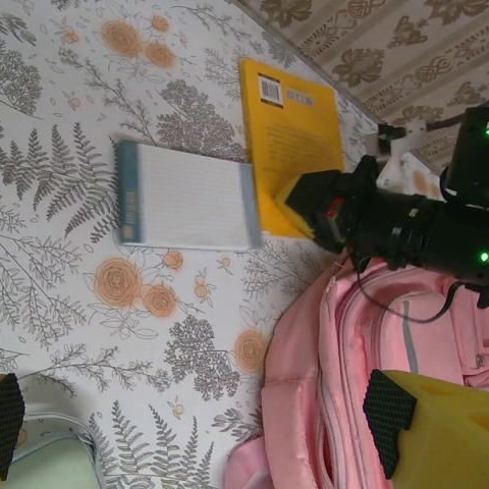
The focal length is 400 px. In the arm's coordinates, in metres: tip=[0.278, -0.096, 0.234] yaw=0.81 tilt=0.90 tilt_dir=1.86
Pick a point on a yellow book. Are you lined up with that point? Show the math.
Yellow book: at (290, 111)
Spot straight below the gripper: (23, 376)
Offset right in the picture ~ 0.268 m
Offset up in the picture ~ 0.295 m
Picture right, in the arm's axes = (cos(yaw), sin(yaw)) = (cos(0.81), sin(0.81)) = (0.689, 0.724)
Picture up, in the arm's axes = (-sin(yaw), cos(yaw)) = (-0.724, 0.689)
Move = offset right * picture right + offset up * picture up = 0.268 * (0.689, 0.724) + 0.295 * (-0.724, 0.689) = (-0.029, 0.397) m
Target = tip + move = (0.278, -0.096) + (-0.029, 0.397) = (0.249, 0.301) m
Distance to move = sqrt((-0.029)**2 + 0.397**2) = 0.398 m
Lined up (within 0.02 m)? 0.398 >= 0.02, so no
